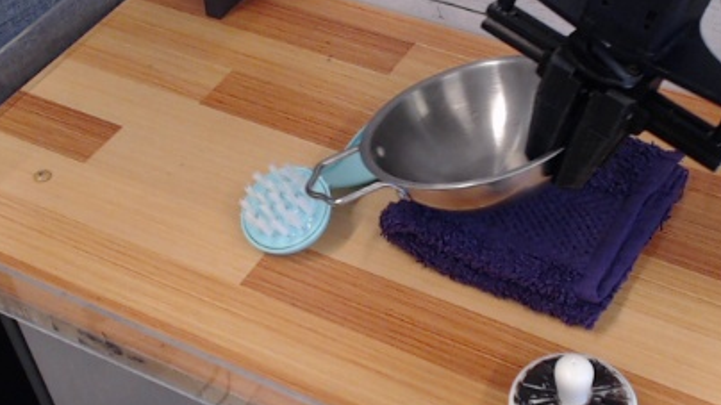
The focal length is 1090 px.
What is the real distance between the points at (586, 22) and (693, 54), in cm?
3.9
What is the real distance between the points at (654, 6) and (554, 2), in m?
0.04
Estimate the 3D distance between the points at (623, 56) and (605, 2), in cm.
1.9
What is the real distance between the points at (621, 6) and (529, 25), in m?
0.04
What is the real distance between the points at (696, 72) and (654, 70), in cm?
1.5
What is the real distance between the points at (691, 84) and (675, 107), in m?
0.02
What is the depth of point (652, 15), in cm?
35.2
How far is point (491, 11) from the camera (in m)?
0.40
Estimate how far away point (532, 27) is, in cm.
39.1
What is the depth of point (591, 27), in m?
0.37
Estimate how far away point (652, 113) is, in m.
0.38
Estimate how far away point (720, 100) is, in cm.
35.8
